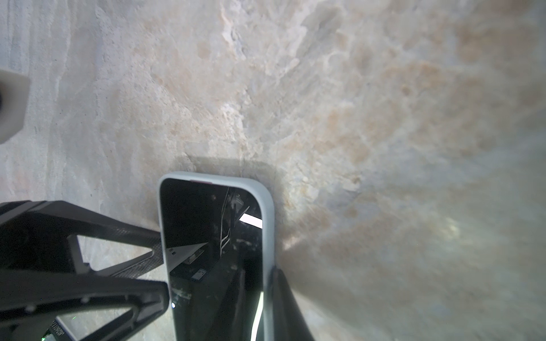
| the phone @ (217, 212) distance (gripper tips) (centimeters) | 3.7 |
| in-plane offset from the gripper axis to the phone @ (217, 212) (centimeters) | left by 2.0, then up by 2.5 |
